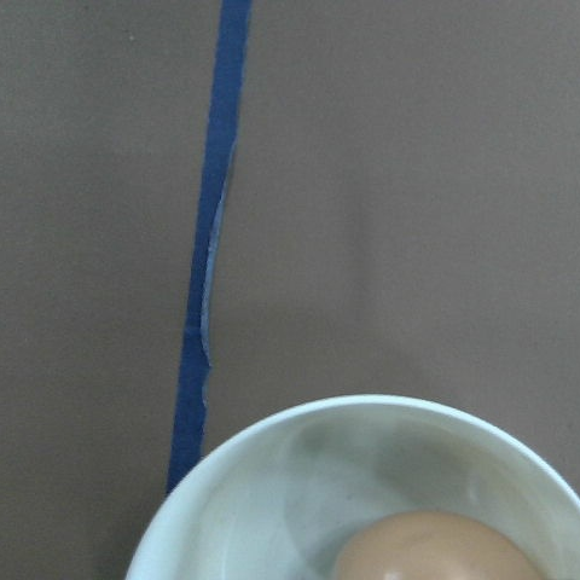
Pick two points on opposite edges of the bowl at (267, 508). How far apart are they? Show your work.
Actual size ≈ 10.2 cm
Edges: (177, 487), (569, 487)
Size in the image = 569 − 177 = 392 px
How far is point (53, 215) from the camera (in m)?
0.179
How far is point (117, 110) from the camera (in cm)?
18.1
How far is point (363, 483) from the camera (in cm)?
16.7
